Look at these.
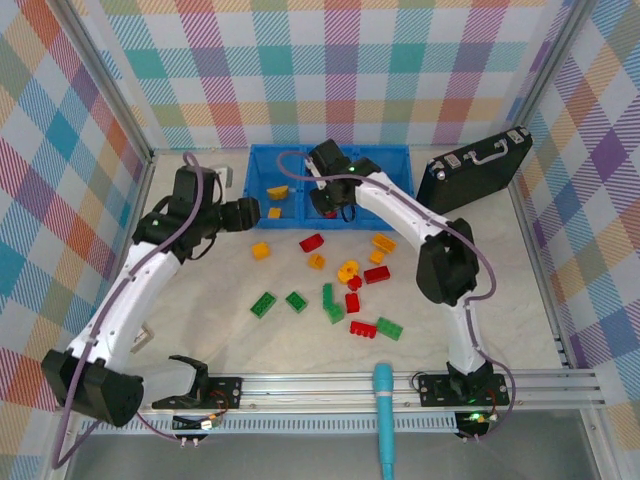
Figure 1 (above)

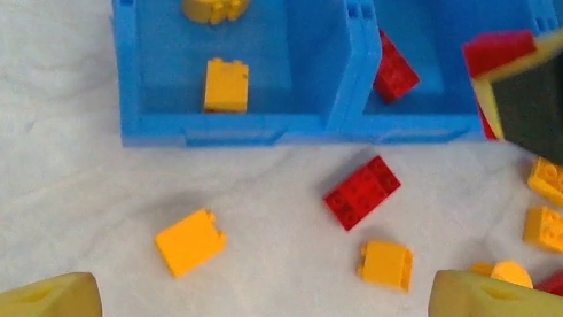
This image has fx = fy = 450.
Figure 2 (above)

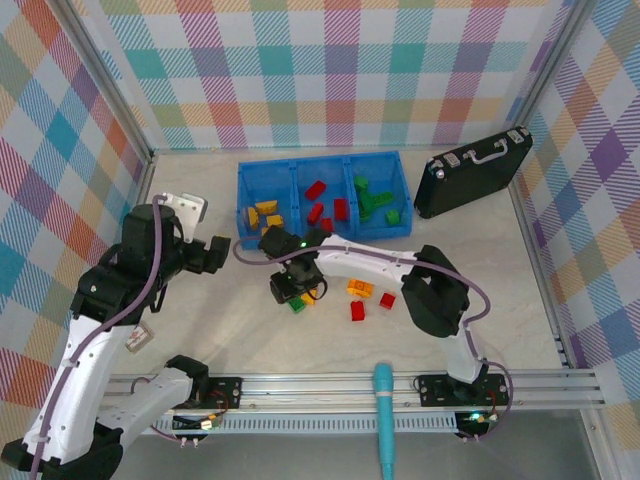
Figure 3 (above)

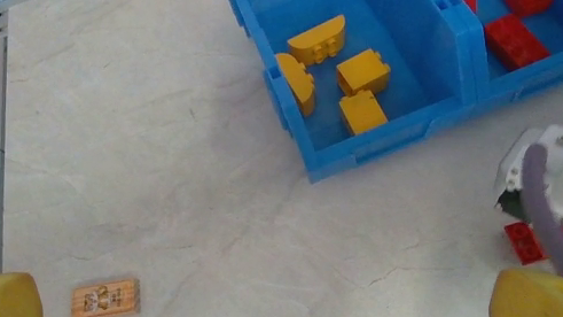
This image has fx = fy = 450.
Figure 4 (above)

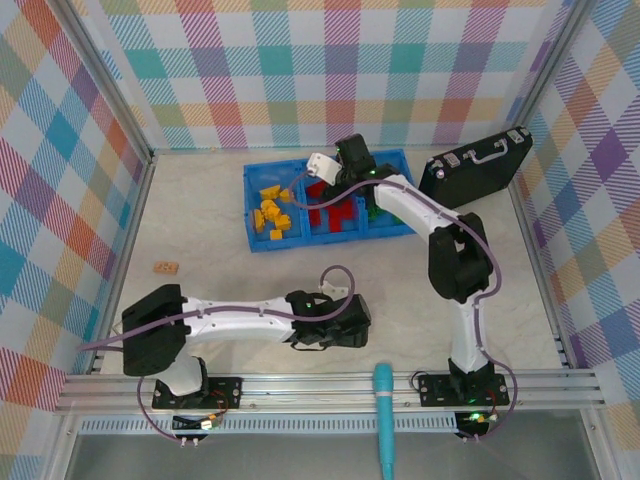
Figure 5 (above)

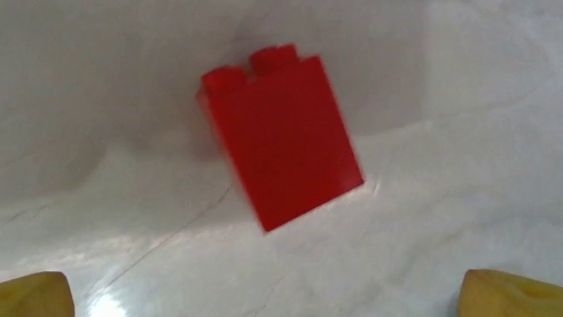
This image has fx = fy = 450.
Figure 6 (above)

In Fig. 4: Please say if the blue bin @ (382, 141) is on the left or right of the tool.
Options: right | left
right
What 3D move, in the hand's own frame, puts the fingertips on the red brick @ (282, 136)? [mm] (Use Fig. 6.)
5 mm right / 18 mm up / 37 mm forward
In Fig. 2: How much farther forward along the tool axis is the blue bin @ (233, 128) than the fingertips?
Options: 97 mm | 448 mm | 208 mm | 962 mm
208 mm
